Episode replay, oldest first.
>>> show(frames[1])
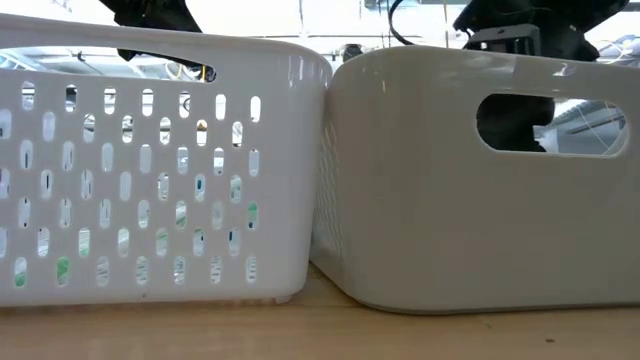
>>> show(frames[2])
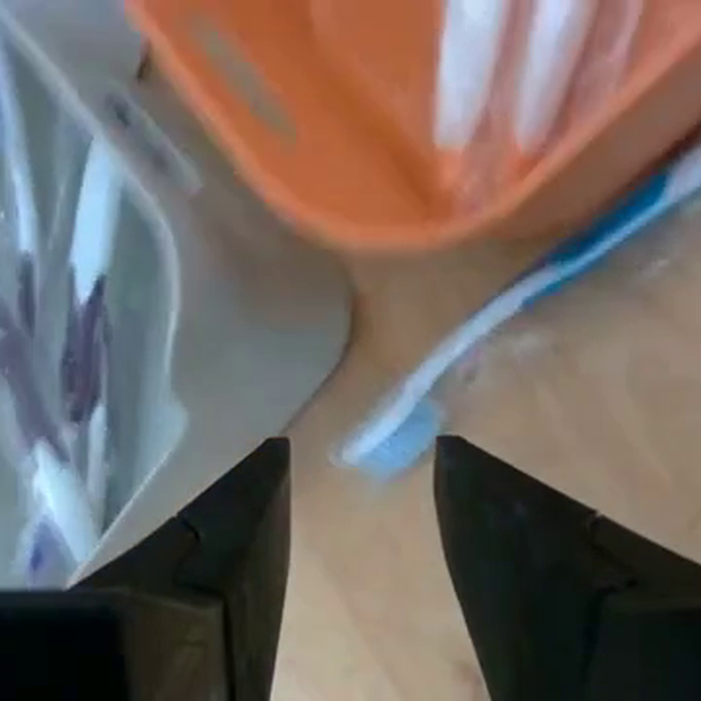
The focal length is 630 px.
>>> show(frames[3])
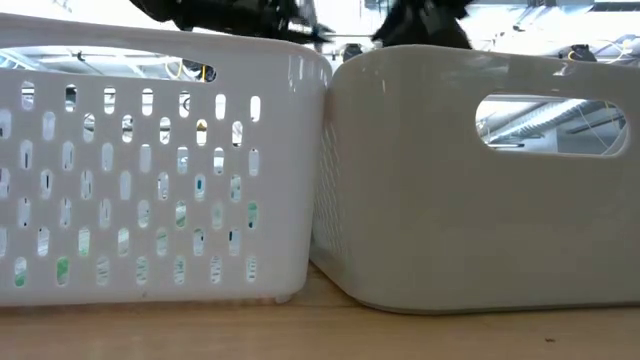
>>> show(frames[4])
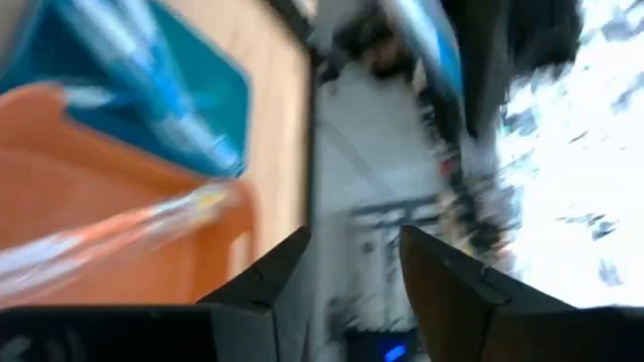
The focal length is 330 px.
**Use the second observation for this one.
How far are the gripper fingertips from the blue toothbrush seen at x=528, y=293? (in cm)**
About 7.7 centimetres.

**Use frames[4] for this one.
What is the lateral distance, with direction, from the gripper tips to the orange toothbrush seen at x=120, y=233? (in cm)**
16.1 centimetres left.

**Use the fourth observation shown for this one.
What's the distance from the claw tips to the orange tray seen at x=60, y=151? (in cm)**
About 23.3 centimetres.

